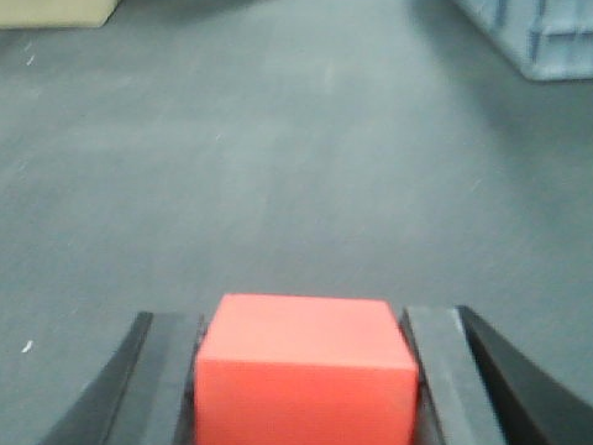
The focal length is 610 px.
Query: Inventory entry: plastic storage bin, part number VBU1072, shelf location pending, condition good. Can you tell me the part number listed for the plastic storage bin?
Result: The part number listed for the plastic storage bin is VBU1072.
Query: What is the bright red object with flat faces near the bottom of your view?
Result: It is a plain red block.
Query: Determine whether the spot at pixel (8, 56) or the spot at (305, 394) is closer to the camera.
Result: The spot at (305, 394).
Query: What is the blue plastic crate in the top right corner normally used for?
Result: Storing and carrying items
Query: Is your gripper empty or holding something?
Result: Holding something
